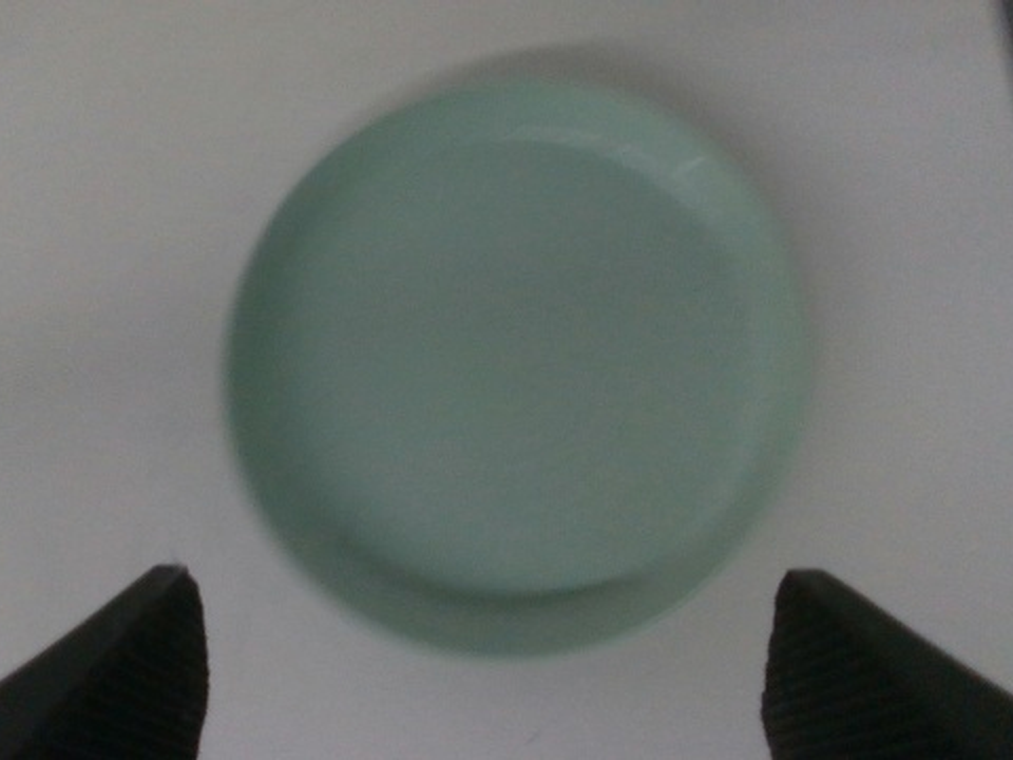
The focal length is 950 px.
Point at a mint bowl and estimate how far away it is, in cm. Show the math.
Location: (518, 364)
Opposite edges: (279, 535), (760, 196)
Apparent size = √((760 - 279)² + (535 - 196)²) = 588 px
Physical size ≈ 19.6 cm
Depth = focal length × physical size / apparent size = 950 × 19.6 / 588 = 31.7 cm
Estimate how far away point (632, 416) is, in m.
0.314
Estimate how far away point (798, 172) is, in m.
0.328
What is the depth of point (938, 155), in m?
0.326
